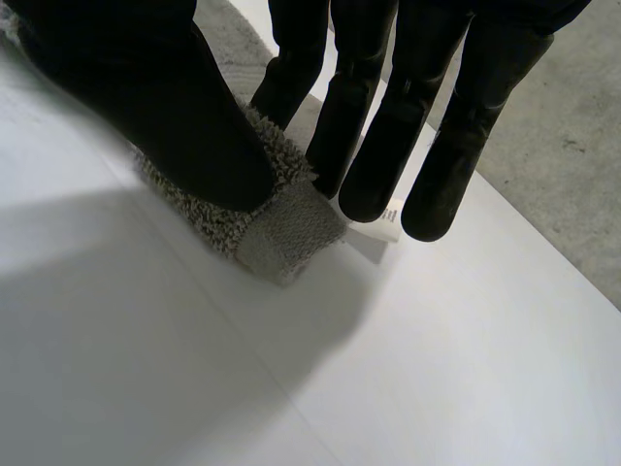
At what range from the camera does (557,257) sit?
48.9cm

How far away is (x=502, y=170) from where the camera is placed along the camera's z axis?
1.810 feet

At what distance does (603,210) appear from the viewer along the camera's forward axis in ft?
1.65

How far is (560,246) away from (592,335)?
24.6 centimetres

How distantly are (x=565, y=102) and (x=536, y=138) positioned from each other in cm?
5.4

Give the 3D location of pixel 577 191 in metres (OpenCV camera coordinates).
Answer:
(0.366, -0.051, 0.511)

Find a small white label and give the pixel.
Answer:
[375,230]

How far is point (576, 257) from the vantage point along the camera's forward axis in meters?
0.53

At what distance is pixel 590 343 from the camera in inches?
12.22

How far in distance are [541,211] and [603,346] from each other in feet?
0.84

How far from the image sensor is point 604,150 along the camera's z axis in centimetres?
48.6

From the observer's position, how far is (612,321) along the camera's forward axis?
0.42 metres

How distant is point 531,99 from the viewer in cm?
51.2

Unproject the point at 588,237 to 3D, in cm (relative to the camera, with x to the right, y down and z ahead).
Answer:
(38.5, 1.0, 51.8)
